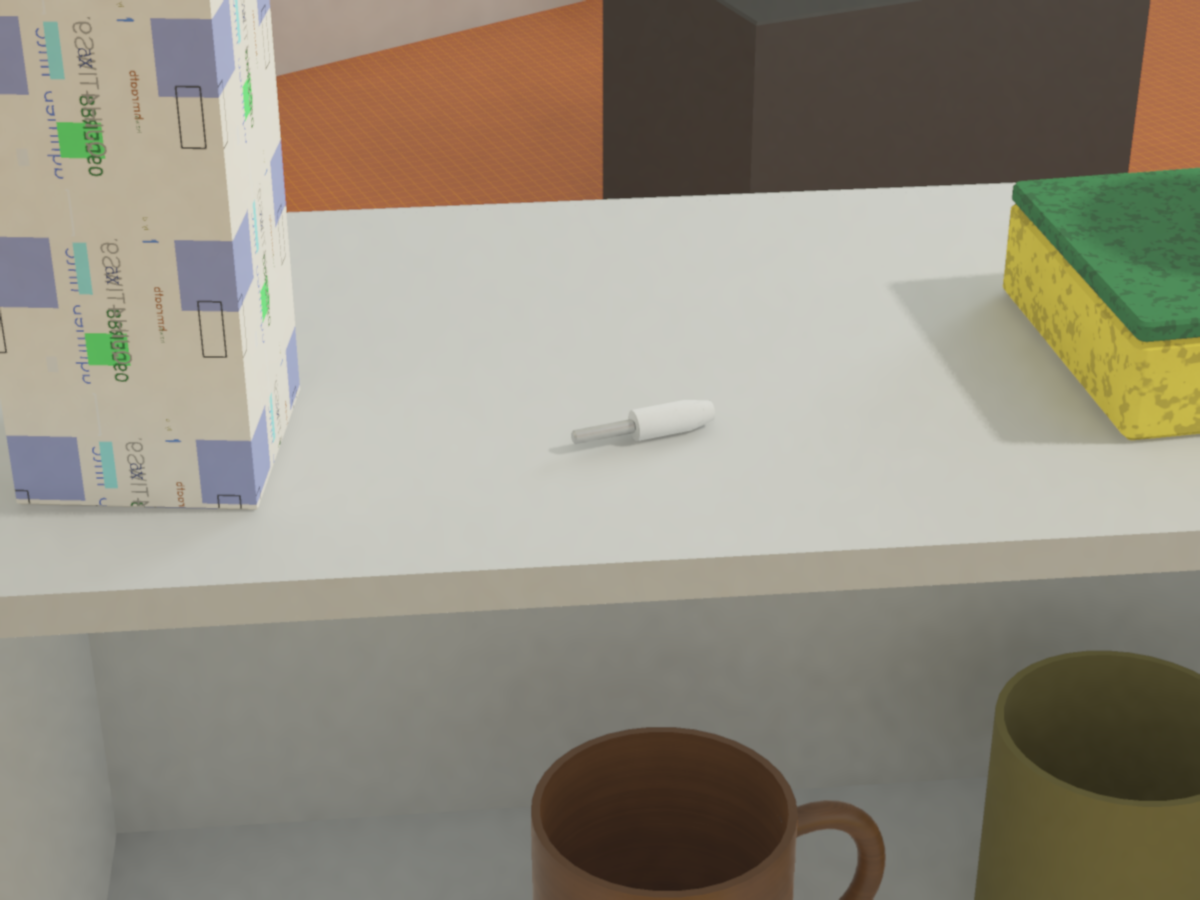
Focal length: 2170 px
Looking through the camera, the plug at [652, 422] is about 59.0 centimeters away.
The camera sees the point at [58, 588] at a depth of 53.1 centimeters.
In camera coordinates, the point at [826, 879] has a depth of 82.3 centimeters.
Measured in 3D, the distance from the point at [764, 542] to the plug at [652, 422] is 5.8 centimeters.
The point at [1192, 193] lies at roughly 65.0 centimeters from the camera.
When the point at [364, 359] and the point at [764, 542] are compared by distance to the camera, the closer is the point at [764, 542].
